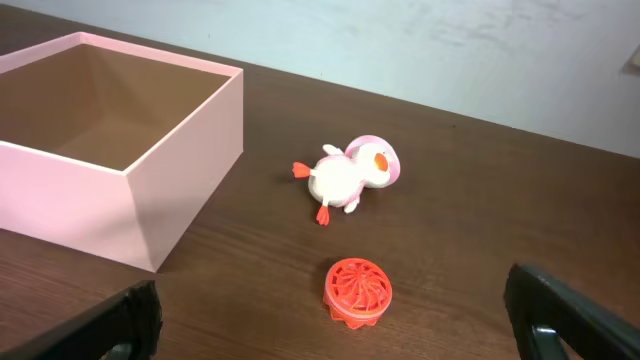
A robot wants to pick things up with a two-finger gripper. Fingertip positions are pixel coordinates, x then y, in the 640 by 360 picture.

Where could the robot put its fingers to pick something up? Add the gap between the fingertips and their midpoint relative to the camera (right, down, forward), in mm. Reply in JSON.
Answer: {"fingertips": [[313, 277], [397, 318]], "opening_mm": 73, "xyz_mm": [30, 95, 260]}

